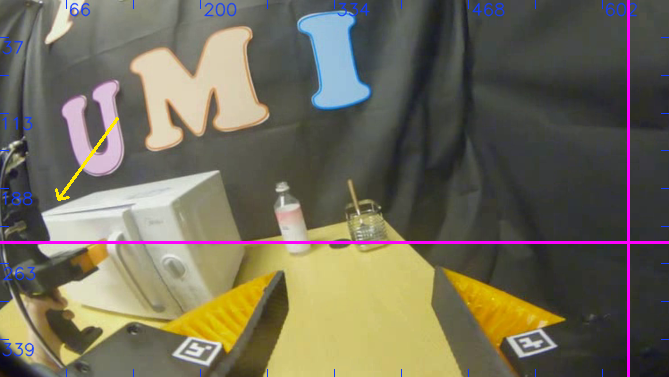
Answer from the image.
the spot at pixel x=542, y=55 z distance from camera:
48.6 cm
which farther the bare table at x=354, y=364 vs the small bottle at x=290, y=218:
the small bottle
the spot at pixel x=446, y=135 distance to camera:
81.1 cm
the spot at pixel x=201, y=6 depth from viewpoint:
60.1 cm
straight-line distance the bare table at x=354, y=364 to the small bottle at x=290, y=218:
42.7 cm
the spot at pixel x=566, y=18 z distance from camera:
37.1 cm
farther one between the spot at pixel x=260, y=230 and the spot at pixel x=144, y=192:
the spot at pixel x=260, y=230
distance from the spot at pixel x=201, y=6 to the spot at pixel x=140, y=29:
20.7 cm
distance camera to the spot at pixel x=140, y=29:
58.4 cm
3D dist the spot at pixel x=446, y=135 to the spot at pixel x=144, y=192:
81.5 cm
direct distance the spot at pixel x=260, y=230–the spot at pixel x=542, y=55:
92.1 cm
